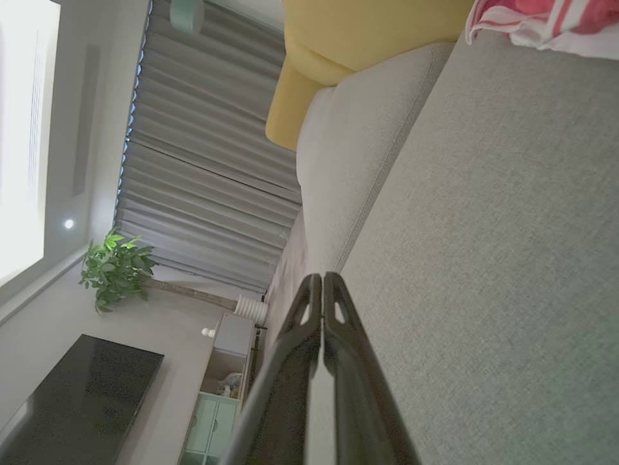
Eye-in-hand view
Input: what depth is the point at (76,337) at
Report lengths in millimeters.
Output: 2738 millimeters
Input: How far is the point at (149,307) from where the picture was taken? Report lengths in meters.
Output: 3.355 meters
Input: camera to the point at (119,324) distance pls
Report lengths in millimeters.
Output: 3022 millimeters
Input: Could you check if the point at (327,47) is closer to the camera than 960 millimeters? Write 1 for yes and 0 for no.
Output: 0
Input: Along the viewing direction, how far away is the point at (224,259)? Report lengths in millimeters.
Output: 4149 millimeters
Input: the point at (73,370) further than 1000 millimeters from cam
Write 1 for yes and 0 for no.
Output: 1
